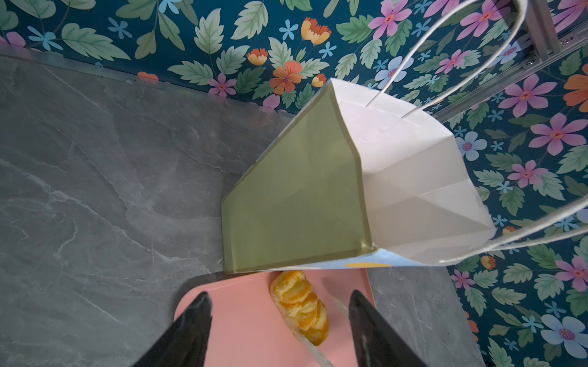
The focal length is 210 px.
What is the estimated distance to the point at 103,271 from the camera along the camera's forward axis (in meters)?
0.25

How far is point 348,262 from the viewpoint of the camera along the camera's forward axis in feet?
0.46

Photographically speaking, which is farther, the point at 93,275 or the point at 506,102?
the point at 506,102

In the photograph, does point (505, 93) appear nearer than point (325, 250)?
No

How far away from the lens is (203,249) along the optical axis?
311mm

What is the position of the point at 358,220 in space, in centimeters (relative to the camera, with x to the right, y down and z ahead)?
(4.3, 1.9, 11.5)

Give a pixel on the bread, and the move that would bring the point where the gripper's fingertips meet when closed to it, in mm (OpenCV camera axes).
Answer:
[299, 306], offset (26, 120, 214)

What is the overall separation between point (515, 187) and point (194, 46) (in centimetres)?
87.8

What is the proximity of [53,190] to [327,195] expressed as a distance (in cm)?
32.8

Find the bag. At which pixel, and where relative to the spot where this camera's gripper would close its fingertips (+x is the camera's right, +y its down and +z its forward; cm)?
(397, 178), offset (16.5, -6.0, 19.7)

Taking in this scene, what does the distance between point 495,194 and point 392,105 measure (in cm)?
69.4

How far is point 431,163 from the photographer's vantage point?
0.25 metres

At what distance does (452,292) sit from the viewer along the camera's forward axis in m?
0.63

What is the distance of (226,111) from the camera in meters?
0.42

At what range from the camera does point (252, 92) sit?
46.2cm

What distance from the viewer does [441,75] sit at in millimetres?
548

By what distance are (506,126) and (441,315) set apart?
1.778 feet

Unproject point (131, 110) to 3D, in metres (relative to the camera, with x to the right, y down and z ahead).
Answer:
(-0.240, -0.112, 0.327)

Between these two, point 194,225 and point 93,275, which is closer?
point 93,275
